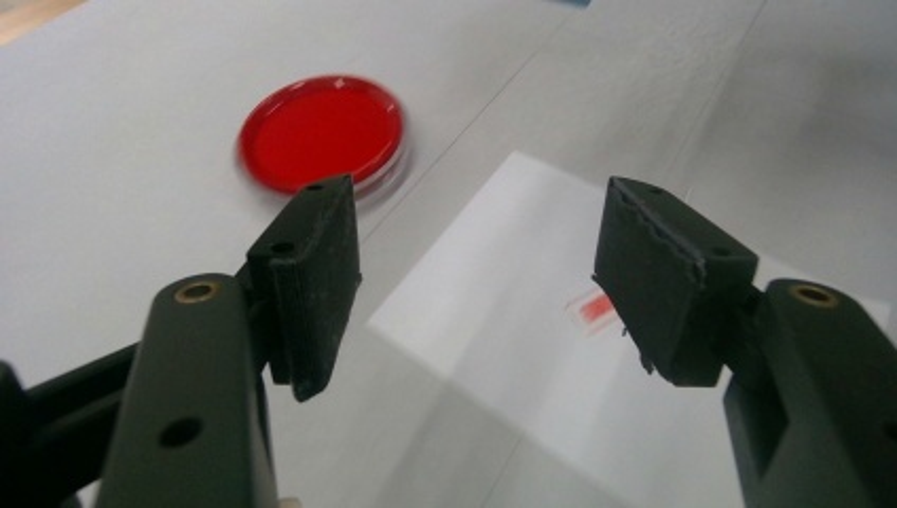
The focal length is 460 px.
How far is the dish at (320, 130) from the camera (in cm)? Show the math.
Actual size ≈ 7.4 cm
Edge pixels: (238, 140), (403, 125)
Size in pixels = √((403 − 238)² + (140 − 125)²) = 166 px
Depth = focal length × actual size / size in pixels = 460 × 7.4 / 166 = 20.5 cm
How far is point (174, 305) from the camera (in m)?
0.072
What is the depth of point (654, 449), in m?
0.141
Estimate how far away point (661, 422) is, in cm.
14.5
